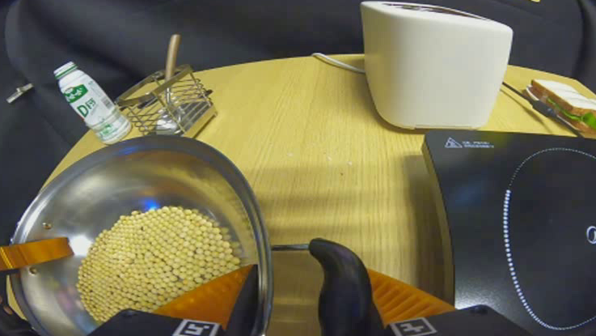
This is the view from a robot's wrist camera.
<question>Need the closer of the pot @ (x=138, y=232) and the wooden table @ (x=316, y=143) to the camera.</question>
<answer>The pot.</answer>
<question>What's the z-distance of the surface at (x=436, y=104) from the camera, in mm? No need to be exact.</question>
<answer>207 millimetres.</answer>
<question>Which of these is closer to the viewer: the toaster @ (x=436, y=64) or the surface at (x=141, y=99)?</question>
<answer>The toaster @ (x=436, y=64).</answer>
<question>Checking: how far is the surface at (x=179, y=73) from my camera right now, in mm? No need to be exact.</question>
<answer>277 millimetres.</answer>
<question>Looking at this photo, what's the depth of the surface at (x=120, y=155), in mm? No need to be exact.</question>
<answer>191 millimetres.</answer>
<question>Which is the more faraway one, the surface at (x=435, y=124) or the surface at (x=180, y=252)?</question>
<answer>The surface at (x=435, y=124).</answer>
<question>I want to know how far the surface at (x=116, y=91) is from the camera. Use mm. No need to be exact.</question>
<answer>638 millimetres.</answer>
